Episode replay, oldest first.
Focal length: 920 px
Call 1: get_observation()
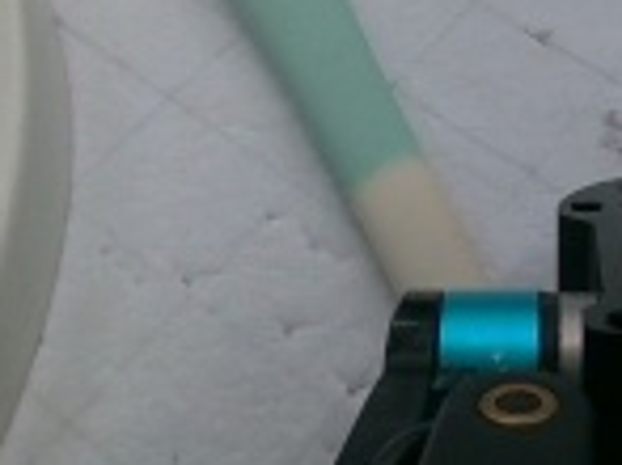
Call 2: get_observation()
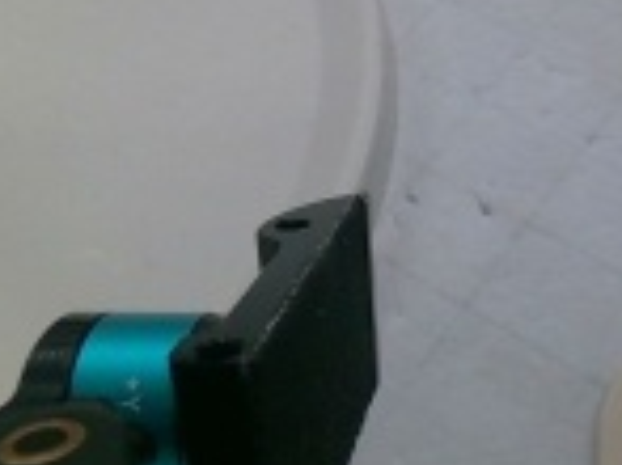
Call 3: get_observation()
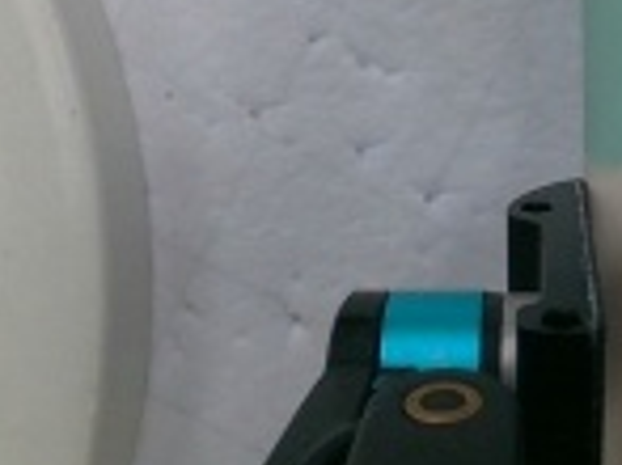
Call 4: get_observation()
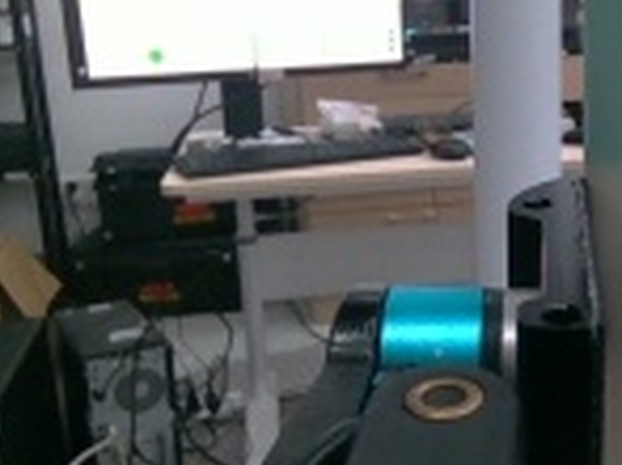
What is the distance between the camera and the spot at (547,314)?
0.077 m

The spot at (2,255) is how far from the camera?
2.747 m

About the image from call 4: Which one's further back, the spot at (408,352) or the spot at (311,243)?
the spot at (311,243)

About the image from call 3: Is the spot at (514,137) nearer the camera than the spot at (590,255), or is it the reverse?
the spot at (590,255)

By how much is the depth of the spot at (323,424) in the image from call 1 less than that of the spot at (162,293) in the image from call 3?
0.025 m

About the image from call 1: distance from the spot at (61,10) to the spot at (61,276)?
0.044 m

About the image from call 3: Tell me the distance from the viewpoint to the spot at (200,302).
0.132 m

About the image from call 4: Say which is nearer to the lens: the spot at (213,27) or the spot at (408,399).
the spot at (408,399)

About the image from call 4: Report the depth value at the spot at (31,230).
3.138 m

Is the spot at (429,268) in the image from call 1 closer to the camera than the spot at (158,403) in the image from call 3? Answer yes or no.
yes

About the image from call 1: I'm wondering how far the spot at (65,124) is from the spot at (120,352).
0.034 m

